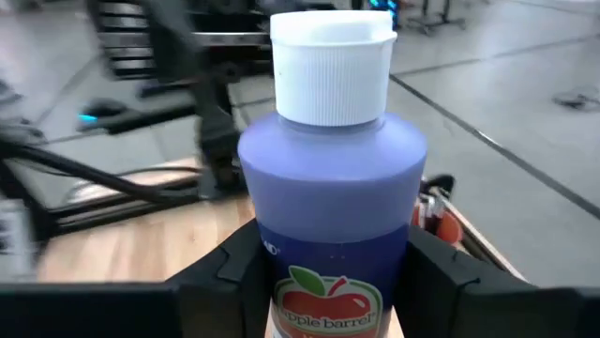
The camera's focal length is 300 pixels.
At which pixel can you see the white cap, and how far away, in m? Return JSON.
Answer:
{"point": [333, 67], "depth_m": 0.06}
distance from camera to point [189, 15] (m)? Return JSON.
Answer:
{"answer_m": 0.23}
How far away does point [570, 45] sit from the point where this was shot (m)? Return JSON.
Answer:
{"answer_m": 3.46}
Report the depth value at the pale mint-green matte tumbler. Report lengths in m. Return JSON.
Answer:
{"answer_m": null}
